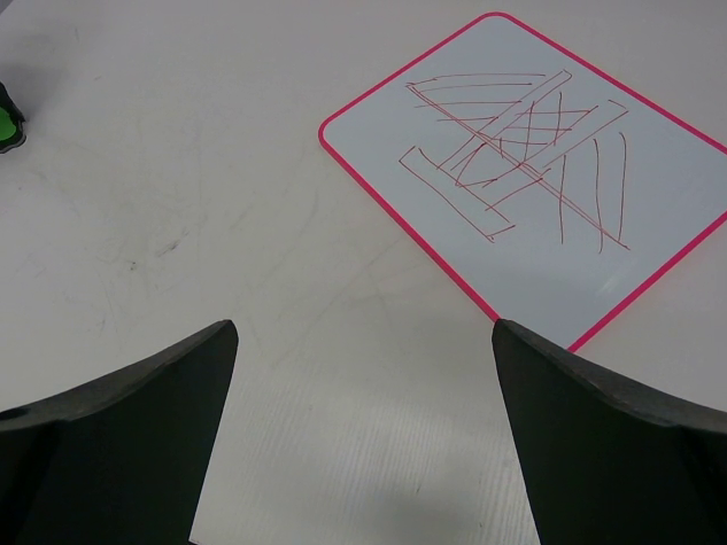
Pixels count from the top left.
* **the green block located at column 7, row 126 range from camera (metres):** 0.56
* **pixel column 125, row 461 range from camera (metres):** 0.08
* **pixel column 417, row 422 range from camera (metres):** 0.35
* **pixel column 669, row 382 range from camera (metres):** 0.34
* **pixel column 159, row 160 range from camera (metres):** 0.52
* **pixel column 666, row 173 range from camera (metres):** 0.42
